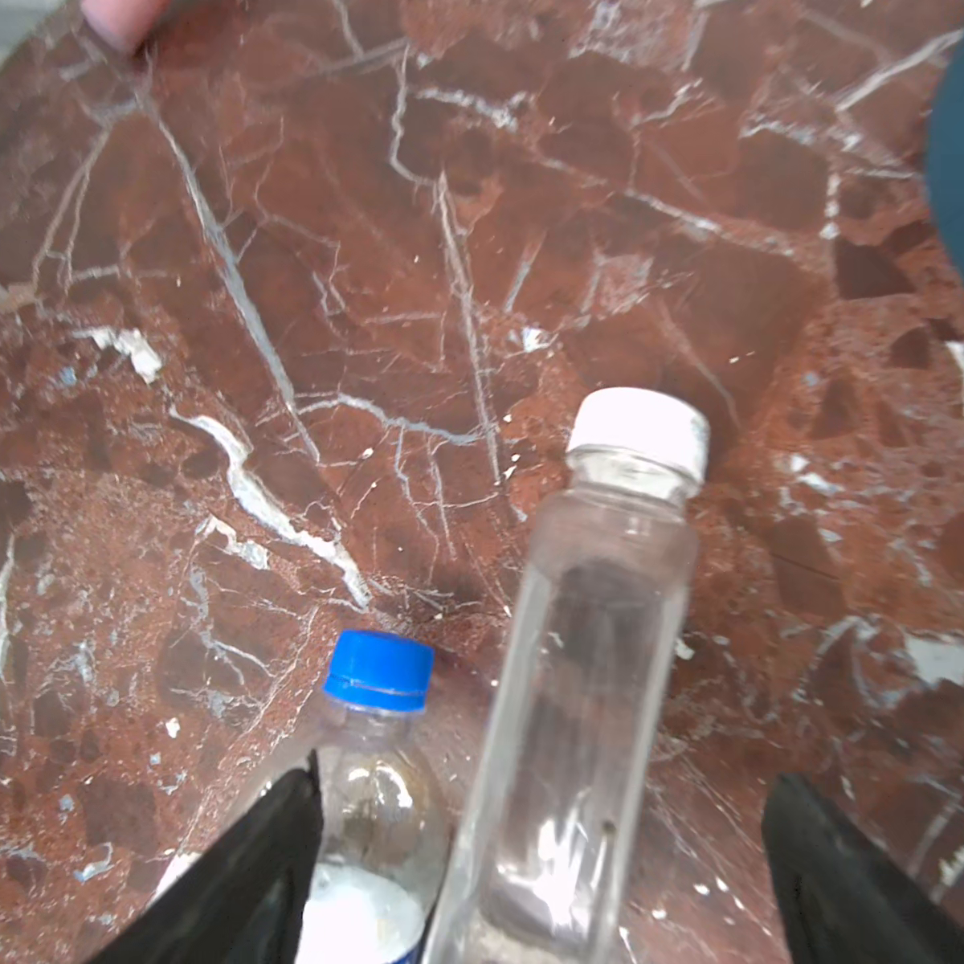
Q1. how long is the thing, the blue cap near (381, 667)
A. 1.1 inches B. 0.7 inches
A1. A

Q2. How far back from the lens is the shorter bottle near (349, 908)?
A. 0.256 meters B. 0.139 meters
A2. B

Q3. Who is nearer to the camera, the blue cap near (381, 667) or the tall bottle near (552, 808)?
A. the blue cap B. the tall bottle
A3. B

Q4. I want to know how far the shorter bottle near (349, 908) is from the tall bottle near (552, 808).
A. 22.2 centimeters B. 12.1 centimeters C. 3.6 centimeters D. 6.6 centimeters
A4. D

